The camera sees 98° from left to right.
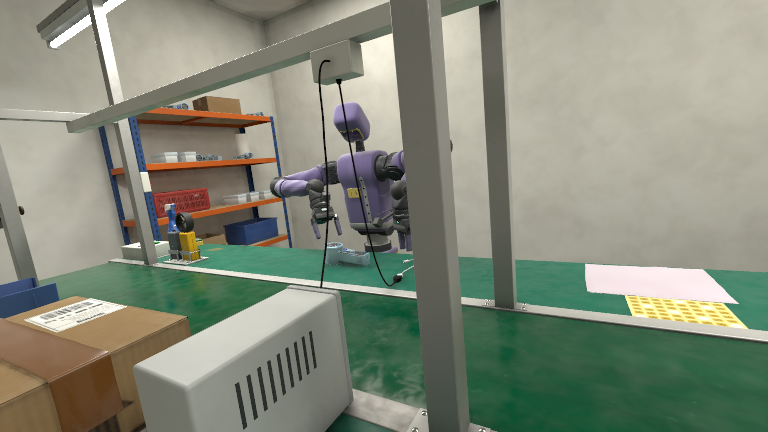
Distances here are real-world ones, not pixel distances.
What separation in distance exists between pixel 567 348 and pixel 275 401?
44.6 centimetres

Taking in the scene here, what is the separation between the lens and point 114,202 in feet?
8.07

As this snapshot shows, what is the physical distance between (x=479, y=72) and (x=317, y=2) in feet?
5.85

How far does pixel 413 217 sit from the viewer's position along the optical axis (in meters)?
0.34

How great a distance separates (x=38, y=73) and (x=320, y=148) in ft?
6.88

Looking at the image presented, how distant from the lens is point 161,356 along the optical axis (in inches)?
12.32

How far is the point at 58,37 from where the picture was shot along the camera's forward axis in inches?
59.53

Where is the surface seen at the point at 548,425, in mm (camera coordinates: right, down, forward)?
(191, 243, 391)

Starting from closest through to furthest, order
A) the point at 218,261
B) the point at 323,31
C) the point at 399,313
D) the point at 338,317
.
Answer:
the point at 338,317
the point at 323,31
the point at 399,313
the point at 218,261

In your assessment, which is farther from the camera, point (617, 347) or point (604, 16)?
point (604, 16)

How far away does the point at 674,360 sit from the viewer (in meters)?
0.48

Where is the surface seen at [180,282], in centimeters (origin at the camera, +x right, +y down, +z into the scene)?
(-66.7, 21.8, 110.7)

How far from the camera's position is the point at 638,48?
7.119 ft

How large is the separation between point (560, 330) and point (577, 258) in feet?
7.55

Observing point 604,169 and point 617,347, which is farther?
point 604,169

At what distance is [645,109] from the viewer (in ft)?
7.25

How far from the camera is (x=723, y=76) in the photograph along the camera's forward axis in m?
2.00

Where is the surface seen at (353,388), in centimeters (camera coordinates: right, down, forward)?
(-4.4, 25.1, 49.1)

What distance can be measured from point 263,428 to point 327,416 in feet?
0.33

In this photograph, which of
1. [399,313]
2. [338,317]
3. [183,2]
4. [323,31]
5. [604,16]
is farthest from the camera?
[183,2]

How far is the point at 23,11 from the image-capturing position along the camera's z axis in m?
2.06

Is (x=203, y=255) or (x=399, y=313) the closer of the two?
(x=399, y=313)

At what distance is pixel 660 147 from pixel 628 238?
638mm
